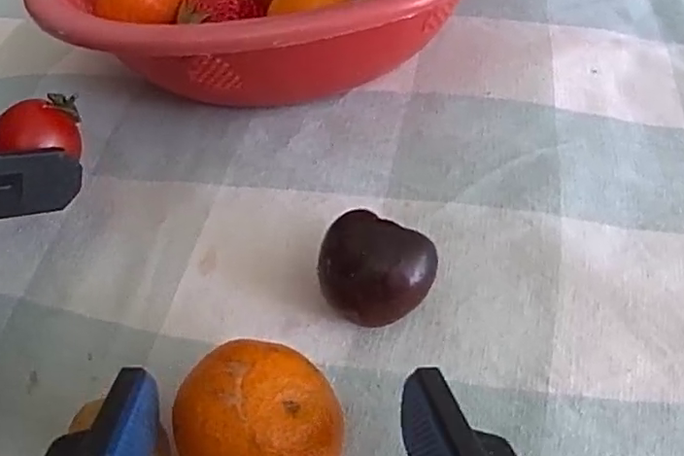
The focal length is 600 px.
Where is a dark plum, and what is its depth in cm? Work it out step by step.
Location: (378, 266)
Edge pixels: (320, 249), (426, 295)
Size in pixels = √((426 - 320)² + (295 - 249)²) = 116 px
Physical size ≈ 2.9 cm
Depth = focal length · physical size / size in pixels = 600 · 2.9 / 116 = 15.0 cm
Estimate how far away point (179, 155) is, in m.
0.207
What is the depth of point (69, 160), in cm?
16.5
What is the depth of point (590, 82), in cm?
19.5
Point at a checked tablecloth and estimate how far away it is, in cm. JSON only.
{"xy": [663, 237], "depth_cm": 15.1}
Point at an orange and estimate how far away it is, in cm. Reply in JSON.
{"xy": [259, 422], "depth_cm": 11.7}
